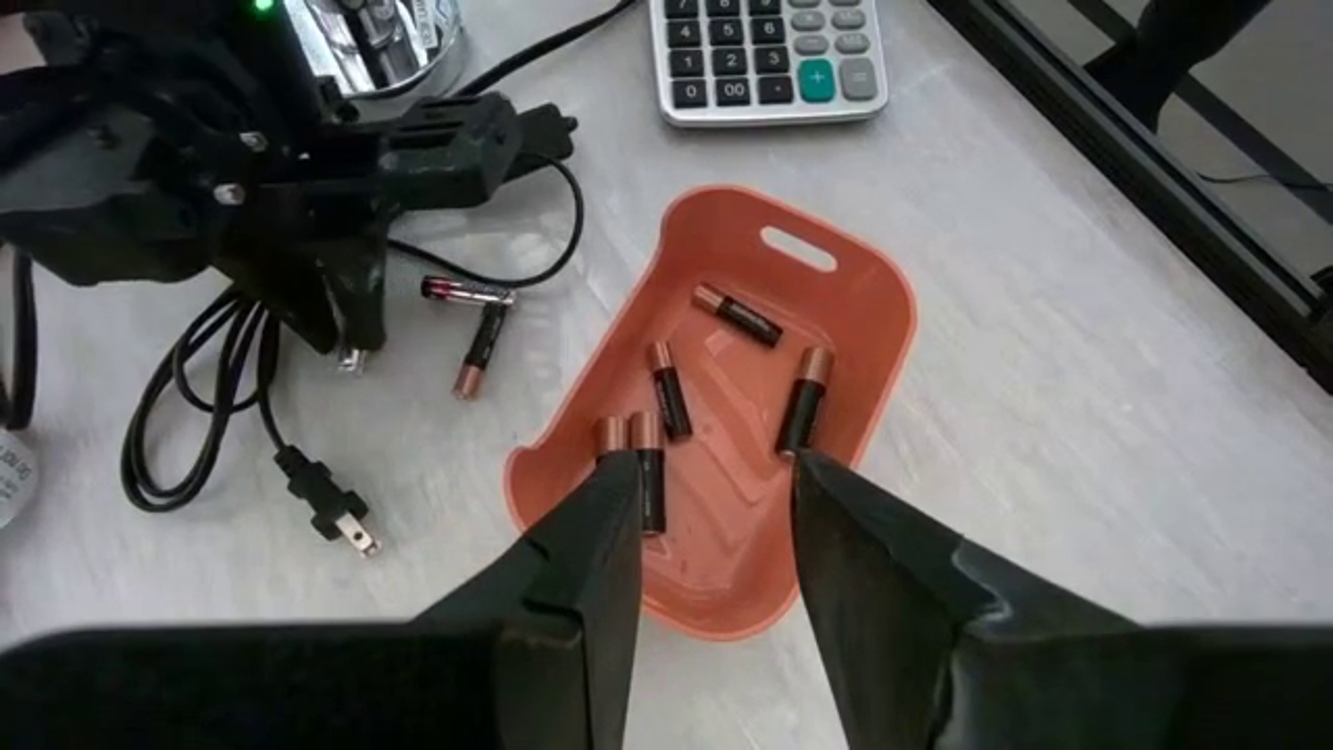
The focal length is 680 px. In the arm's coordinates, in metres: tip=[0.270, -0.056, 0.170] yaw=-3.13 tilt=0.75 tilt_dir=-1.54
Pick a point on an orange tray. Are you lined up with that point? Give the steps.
Orange tray: pixel (719, 565)
Spot straight below the gripper: (701, 586)
Error right in the image: about 0.007 m
Error up in the image: about 0.009 m
Image right, in the arm's axes = (cos(yaw), sin(yaw)) = (cos(-3.13), sin(-3.13)) = (-1.000, -0.012)
Image up, in the arm's axes = (-sin(yaw), cos(yaw)) = (0.012, -1.000)
Move = error right * image right + error up * image up = 0.007 * (-1.000, -0.012) + 0.009 * (0.012, -1.000) = (-0.007, -0.009) m
New position = tip + move = (0.270, -0.056) + (-0.007, -0.009) = (0.263, -0.065) m
Length of the move = sqrt((-0.007)^2 + (-0.009)^2) = 0.011 m
Lined up (within 0.02 m)? 0.011 < 0.02, so yes
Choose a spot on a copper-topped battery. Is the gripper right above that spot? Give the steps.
Copper-topped battery: pixel (669, 388)
Spot straight below the gripper: (701, 586)
Error right in the image: about -0.013 m
Error up in the image: about 0.079 m
Image right, in the arm's axes = (cos(yaw), sin(yaw)) = (cos(-3.13), sin(-3.13)) = (-1.000, -0.012)
Image up, in the arm's axes = (-sin(yaw), cos(yaw)) = (0.012, -1.000)
Move = error right * image right + error up * image up = -0.013 * (-1.000, -0.012) + 0.079 * (0.012, -1.000) = (0.014, -0.079) m
New position = tip + move = (0.270, -0.056) + (0.014, -0.079) = (0.284, -0.135) m
Length of the move = sqrt(0.014^2 + (-0.079)^2) = 0.080 m
Lined up (within 0.02 m)? 0.080 >= 0.02, so no
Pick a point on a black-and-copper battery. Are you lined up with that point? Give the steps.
Black-and-copper battery: pixel (817, 361)
Spot straight below the gripper: (701, 586)
Error right in the image: about 0.050 m
Error up in the image: about 0.091 m
Image right, in the arm's axes = (cos(yaw), sin(yaw)) = (cos(-3.13), sin(-3.13)) = (-1.000, -0.012)
Image up, in the arm's axes = (-sin(yaw), cos(yaw)) = (0.012, -1.000)
Move = error right * image right + error up * image up = 0.050 * (-1.000, -0.012) + 0.091 * (0.012, -1.000) = (-0.049, -0.092) m
New position = tip + move = (0.270, -0.056) + (-0.049, -0.092) = (0.221, -0.148) m
Length of the move = sqrt((-0.049)^2 + (-0.092)^2) = 0.104 m
Lined up (within 0.02 m)? 0.104 >= 0.02, so no
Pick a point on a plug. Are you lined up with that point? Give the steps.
Plug: pixel (340, 509)
Spot straight below the gripper: (701, 586)
Error right in the image: about -0.140 m
Error up in the image: about 0.026 m
Image right, in the arm's axes = (cos(yaw), sin(yaw)) = (cos(-3.13), sin(-3.13)) = (-1.000, -0.012)
Image up, in the arm's axes = (-sin(yaw), cos(yaw)) = (0.012, -1.000)
Move = error right * image right + error up * image up = -0.140 * (-1.000, -0.012) + 0.026 * (0.012, -1.000) = (0.140, -0.024) m
New position = tip + move = (0.270, -0.056) + (0.140, -0.024) = (0.410, -0.080) m
Length of the move = sqrt(0.140^2 + (-0.024)^2) = 0.142 m
Lined up (within 0.02 m)? 0.142 >= 0.02, so no
